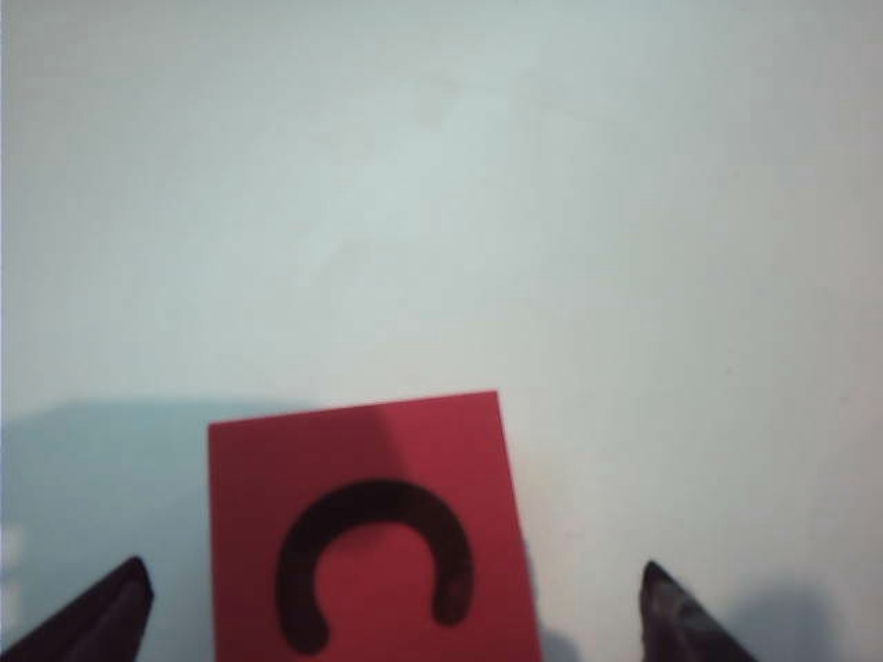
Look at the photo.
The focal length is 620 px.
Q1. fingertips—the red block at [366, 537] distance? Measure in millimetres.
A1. 10 mm.

